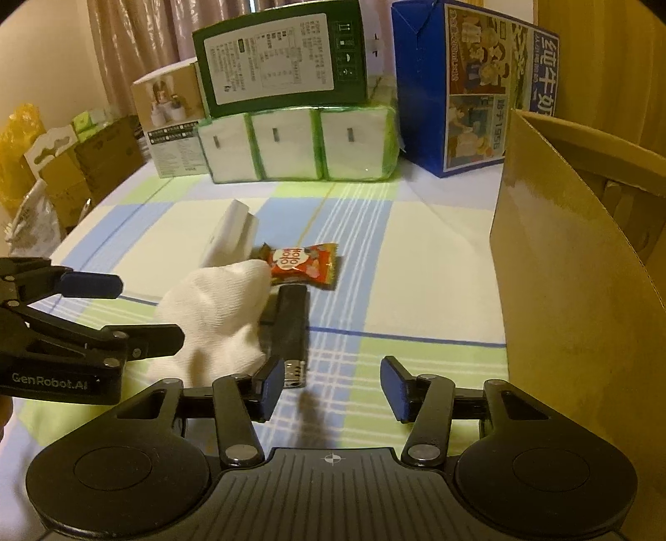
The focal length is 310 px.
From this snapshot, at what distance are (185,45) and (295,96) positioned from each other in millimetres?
1327

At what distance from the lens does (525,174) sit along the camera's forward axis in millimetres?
161

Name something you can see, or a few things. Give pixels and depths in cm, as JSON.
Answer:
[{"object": "black lighter", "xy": [286, 328], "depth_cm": 21.3}, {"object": "red snack packet", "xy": [301, 264], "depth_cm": 24.5}]

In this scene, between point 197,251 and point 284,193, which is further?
point 284,193

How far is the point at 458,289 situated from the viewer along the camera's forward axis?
0.233 m

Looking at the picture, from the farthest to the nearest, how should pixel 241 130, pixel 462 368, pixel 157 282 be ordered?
pixel 241 130 → pixel 157 282 → pixel 462 368

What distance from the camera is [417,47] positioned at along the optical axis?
0.891 ft

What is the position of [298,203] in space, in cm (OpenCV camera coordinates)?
(-4.0, -9.5, 34.3)

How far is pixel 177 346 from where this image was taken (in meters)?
0.164

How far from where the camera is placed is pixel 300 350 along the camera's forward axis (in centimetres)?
20.1

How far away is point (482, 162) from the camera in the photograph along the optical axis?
37.1 cm

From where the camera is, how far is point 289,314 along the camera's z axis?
0.221 m

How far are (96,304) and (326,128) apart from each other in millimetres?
321

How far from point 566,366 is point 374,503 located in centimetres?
10.5

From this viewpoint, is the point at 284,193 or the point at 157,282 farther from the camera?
the point at 284,193

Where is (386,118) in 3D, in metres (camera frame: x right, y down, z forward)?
(0.057, -0.184, 0.301)

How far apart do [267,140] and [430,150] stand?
0.202 meters

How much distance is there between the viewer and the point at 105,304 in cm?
26.0
